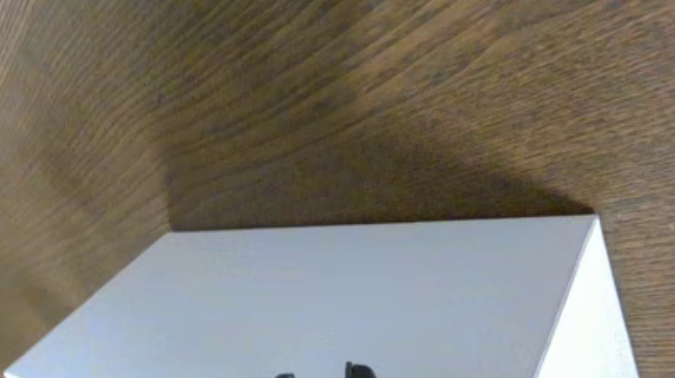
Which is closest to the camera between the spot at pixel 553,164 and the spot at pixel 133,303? spot at pixel 553,164
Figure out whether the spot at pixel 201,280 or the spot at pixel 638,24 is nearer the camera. spot at pixel 638,24
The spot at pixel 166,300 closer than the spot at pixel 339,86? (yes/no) no
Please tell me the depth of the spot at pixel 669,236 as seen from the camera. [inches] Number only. 5.3
